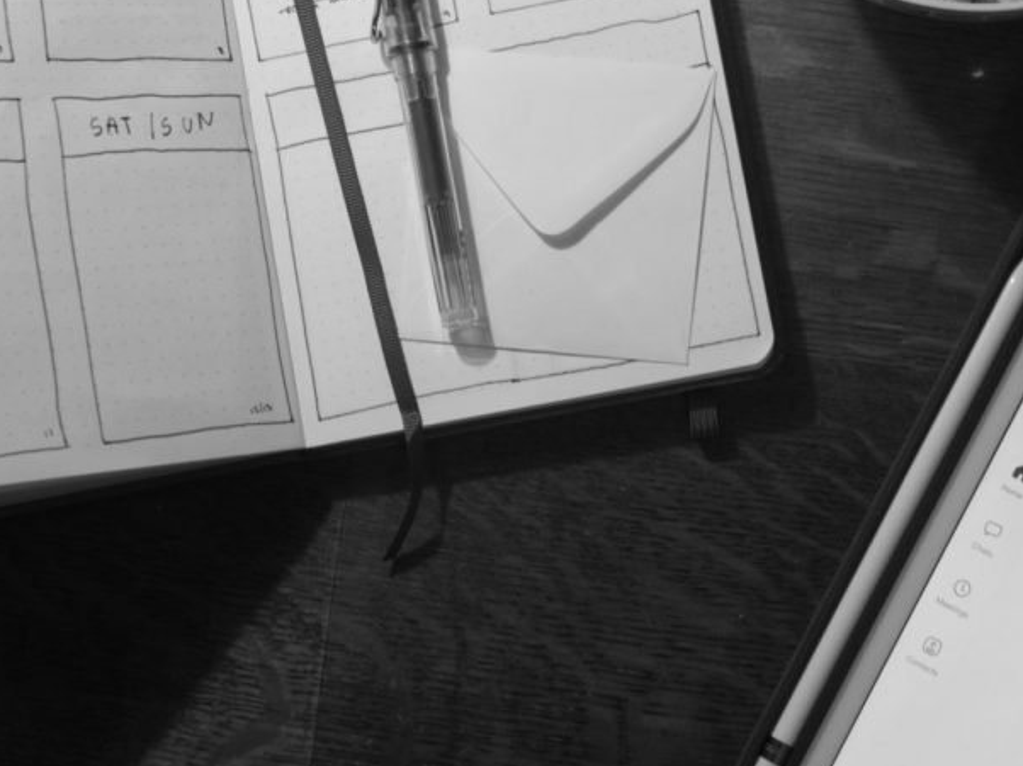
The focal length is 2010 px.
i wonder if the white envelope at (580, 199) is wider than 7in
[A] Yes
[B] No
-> B
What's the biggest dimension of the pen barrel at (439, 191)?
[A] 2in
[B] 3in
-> B
